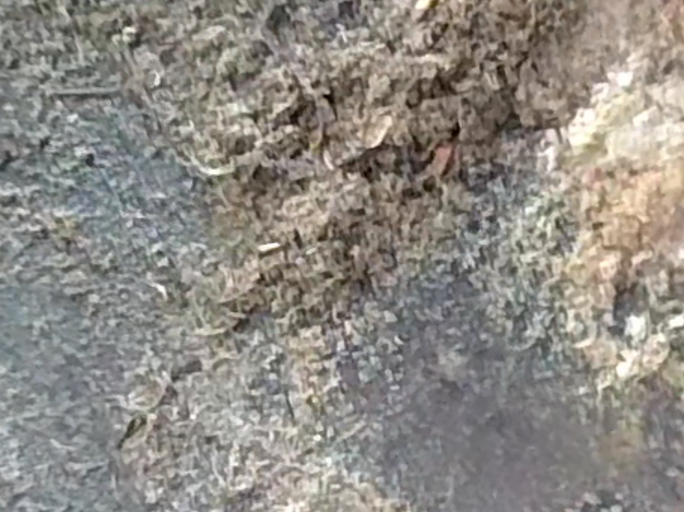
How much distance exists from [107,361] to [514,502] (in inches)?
14.73

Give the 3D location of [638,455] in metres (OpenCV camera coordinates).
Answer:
(0.255, 0.172, 0.724)

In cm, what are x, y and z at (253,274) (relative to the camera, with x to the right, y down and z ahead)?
(-7.5, 1.5, 71.9)

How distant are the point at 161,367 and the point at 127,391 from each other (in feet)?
0.117

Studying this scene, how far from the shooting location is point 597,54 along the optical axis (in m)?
0.678

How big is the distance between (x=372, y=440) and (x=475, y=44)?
1.126 ft

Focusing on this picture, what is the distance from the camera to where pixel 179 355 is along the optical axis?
73.3 centimetres

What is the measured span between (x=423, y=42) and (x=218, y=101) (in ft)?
0.573

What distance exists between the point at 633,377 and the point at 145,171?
451mm

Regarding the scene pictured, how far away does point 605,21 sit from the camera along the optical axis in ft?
2.189

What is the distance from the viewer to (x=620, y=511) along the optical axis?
727mm

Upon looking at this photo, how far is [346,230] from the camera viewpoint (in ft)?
2.312

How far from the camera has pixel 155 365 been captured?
73.4cm

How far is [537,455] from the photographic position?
0.734m

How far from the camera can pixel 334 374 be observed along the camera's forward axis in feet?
2.404

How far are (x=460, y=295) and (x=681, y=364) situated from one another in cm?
19.8

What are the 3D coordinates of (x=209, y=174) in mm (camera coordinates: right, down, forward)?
(-111, -68, 715)

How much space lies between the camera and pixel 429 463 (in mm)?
736
